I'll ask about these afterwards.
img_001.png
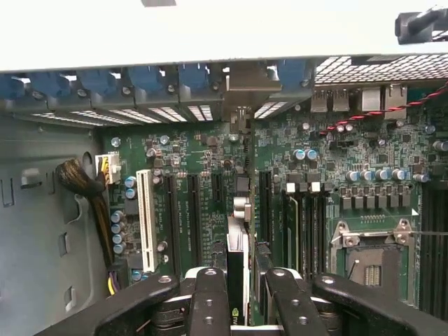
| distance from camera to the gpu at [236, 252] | 134 mm |
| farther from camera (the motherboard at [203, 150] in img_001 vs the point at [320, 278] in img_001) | the motherboard at [203, 150] in img_001 |
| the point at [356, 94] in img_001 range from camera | 214 mm |
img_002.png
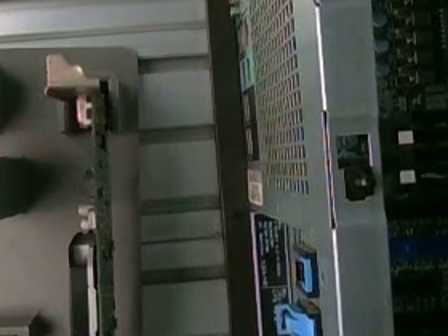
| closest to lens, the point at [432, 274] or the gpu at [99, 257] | the gpu at [99, 257] |
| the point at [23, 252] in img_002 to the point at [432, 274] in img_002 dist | 226 mm |
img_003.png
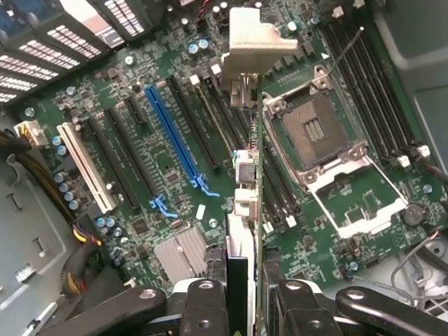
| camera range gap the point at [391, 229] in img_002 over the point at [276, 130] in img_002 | 84 mm |
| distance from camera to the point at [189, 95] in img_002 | 357 mm |
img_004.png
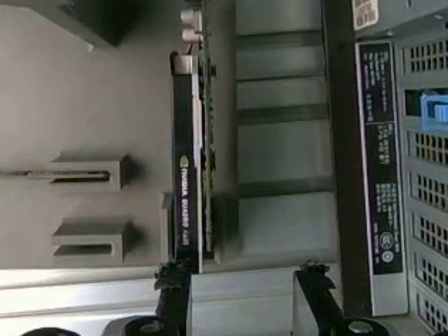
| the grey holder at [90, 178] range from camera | 274 mm |
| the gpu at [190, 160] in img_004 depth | 223 mm |
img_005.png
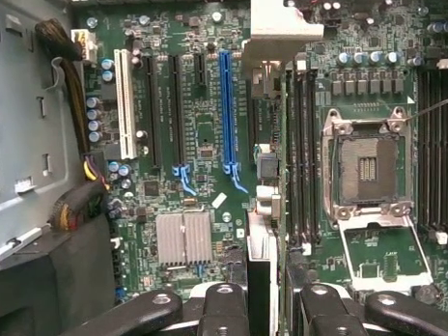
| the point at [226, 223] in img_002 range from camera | 344 mm |
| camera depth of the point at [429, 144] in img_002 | 350 mm |
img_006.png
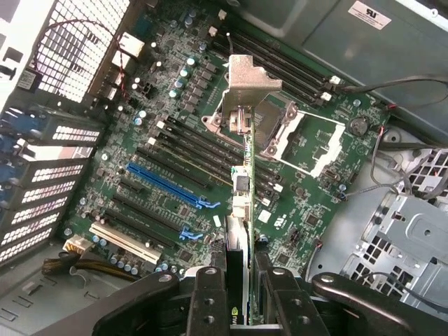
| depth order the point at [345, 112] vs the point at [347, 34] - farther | the point at [345, 112] |
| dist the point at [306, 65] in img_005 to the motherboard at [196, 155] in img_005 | 115 mm |
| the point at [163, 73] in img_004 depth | 292 mm |
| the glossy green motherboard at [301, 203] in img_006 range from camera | 330 mm |
